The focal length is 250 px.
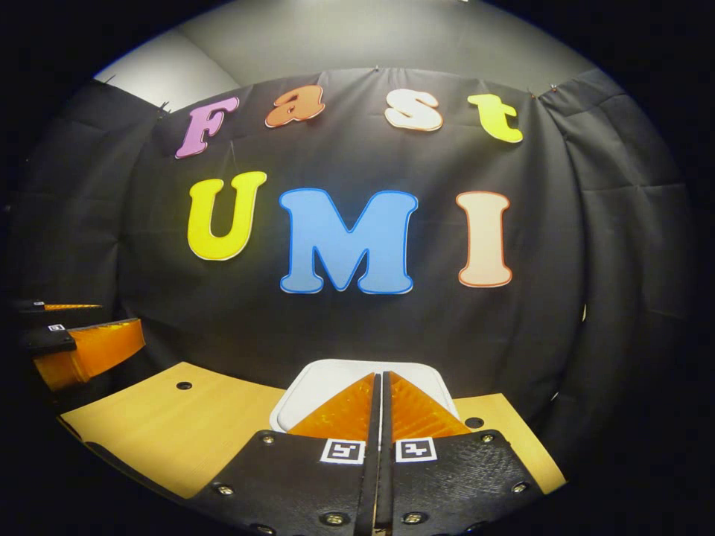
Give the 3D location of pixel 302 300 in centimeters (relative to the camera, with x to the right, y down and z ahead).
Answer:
(-13.6, 8.9, 57.3)

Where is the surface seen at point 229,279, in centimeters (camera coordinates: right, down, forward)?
(-35.2, 3.3, 58.4)

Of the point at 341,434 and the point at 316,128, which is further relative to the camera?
the point at 316,128

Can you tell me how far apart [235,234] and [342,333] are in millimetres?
407

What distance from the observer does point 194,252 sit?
589 mm

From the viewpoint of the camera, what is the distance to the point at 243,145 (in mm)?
576

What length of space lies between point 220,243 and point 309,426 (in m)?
0.64

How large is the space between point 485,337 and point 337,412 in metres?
0.60

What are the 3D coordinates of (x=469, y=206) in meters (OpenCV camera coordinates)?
(0.281, -0.181, 0.541)

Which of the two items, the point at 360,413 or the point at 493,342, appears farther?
the point at 493,342

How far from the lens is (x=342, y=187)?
1.827ft

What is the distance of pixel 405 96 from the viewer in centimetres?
54.0

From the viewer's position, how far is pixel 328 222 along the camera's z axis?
1.831ft

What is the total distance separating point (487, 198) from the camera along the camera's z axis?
53.7cm

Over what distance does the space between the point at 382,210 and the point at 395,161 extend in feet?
0.51

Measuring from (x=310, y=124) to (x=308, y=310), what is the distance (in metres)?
0.58

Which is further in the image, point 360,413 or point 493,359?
point 493,359

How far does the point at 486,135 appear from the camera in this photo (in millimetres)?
529

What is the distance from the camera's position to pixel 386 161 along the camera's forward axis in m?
0.55

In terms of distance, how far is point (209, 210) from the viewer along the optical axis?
58.3 centimetres

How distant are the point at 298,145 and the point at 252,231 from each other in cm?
29.0
